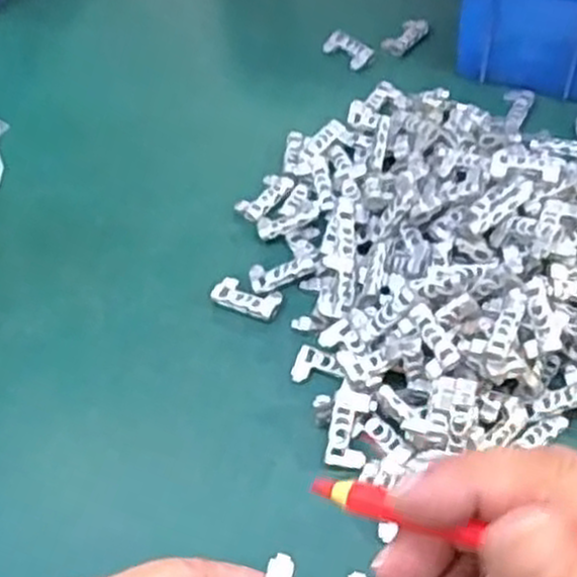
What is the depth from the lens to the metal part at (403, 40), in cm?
47.6
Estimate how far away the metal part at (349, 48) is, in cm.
46.9
